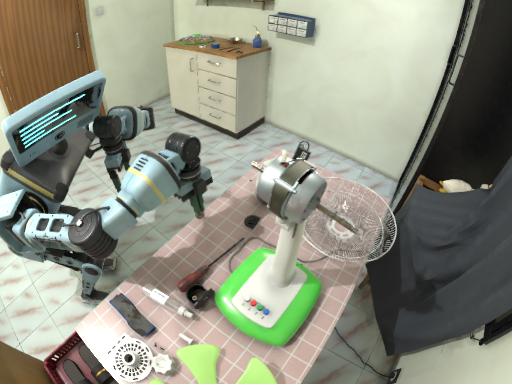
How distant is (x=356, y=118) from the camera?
2031 millimetres

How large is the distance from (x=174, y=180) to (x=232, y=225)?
0.929 ft

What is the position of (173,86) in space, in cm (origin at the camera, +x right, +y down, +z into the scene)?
(-83.7, -107.0, 244.8)

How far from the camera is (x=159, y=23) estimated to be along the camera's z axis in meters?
2.391

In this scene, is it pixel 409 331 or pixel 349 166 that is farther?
pixel 349 166

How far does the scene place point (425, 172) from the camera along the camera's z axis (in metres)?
1.151

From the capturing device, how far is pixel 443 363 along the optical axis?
25.64 inches

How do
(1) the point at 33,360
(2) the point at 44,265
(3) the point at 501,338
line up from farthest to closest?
(2) the point at 44,265
(1) the point at 33,360
(3) the point at 501,338

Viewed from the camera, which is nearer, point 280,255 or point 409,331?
point 280,255

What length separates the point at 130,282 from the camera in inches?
25.14

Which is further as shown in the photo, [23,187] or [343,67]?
[343,67]

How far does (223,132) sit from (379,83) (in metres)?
1.459

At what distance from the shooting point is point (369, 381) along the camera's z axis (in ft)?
3.274

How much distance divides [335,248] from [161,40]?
9.579 ft

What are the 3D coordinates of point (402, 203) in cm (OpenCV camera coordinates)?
(82.5, 6.5, 133.3)

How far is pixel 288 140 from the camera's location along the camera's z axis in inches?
96.08

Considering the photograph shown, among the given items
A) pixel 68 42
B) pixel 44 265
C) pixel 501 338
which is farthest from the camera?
pixel 68 42

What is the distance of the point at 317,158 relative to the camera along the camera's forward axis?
226.4 centimetres

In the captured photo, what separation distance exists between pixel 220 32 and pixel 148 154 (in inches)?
90.68

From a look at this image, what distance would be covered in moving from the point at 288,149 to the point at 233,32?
4.150 ft

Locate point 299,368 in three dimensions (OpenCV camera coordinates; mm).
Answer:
(100, 407, 510)

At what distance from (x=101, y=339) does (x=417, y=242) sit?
1122 mm

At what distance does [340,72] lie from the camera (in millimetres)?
1883
